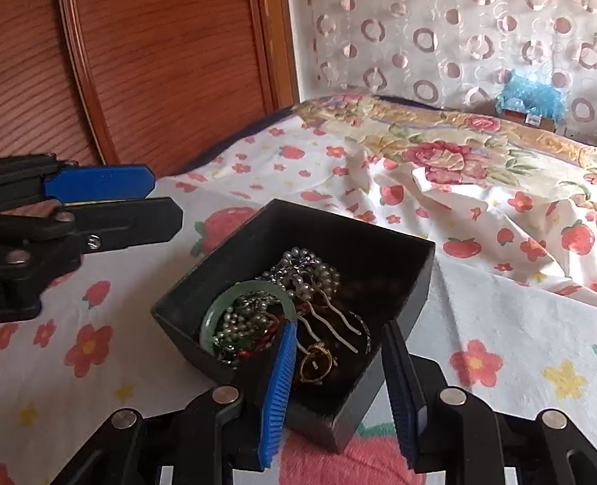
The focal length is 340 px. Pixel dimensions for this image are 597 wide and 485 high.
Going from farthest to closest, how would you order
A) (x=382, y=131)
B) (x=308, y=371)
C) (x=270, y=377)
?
1. (x=382, y=131)
2. (x=308, y=371)
3. (x=270, y=377)

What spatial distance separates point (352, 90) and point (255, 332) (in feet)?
6.95

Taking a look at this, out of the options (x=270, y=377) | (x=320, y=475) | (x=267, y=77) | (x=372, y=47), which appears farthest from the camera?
(x=372, y=47)

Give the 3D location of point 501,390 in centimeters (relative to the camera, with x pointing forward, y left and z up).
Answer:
(16.5, -12.1, -9.1)

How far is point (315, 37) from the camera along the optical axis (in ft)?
6.30

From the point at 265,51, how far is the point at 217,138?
40.0 centimetres

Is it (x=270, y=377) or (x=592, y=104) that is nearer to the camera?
(x=270, y=377)

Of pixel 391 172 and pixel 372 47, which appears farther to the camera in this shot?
pixel 372 47

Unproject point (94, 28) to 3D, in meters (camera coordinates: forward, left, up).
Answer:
(0.627, 0.542, 0.540)

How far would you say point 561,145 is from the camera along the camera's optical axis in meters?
0.88

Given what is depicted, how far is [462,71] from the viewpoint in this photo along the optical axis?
1569mm

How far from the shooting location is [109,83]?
0.73m

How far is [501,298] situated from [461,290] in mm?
32

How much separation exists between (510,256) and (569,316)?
1.293 ft

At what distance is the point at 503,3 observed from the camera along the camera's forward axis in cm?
119.0

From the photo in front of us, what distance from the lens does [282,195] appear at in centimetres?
79.2

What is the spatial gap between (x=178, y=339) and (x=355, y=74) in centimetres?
212.8

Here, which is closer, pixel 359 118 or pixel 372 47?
pixel 359 118

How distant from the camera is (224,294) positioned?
23.3 centimetres

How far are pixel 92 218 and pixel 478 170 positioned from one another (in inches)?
38.52

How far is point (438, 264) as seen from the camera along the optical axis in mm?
256

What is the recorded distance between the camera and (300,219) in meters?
0.25

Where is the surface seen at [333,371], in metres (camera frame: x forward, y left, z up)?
(0.190, -0.019, -0.076)
